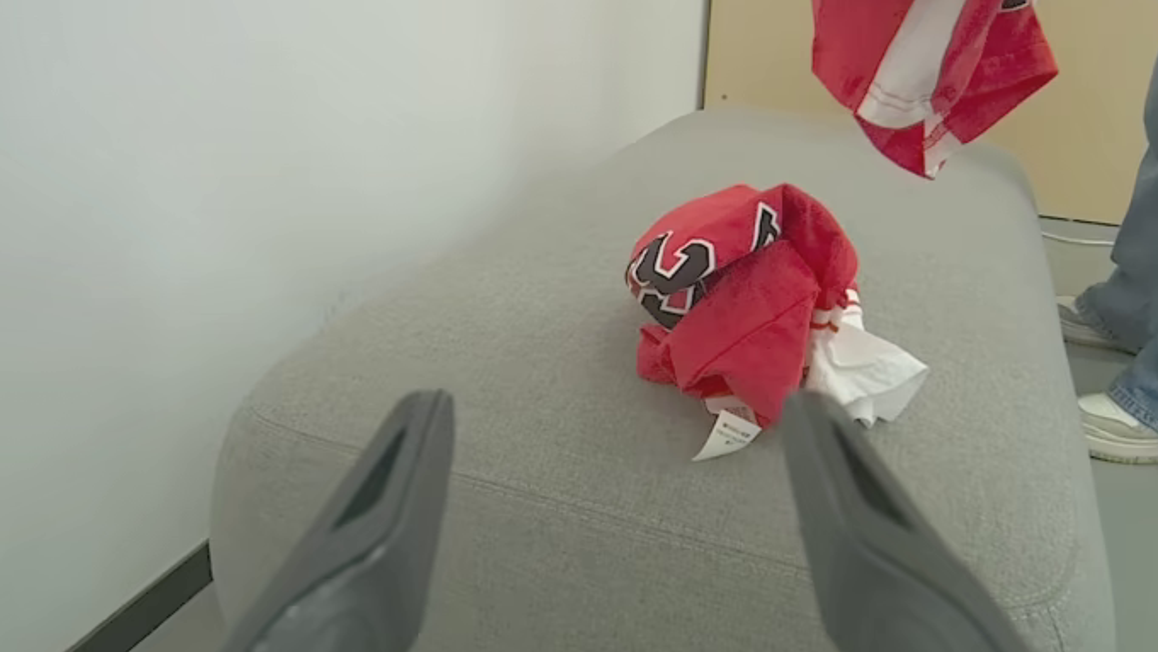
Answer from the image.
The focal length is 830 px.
I'm wondering whether the red clothing at (738, 274) is less wide than 4.5 cm.
No.
Please tell me the depth of the red clothing at (738, 274) as seen from the camera.
45.5 cm.
